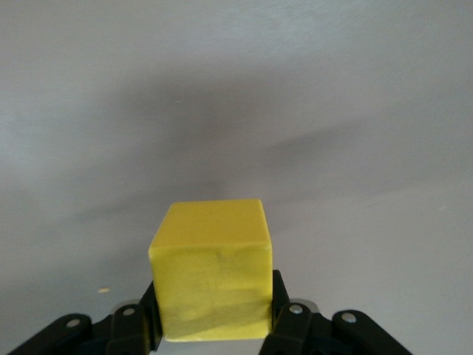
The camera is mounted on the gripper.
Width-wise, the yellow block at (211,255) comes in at 4.9 cm.
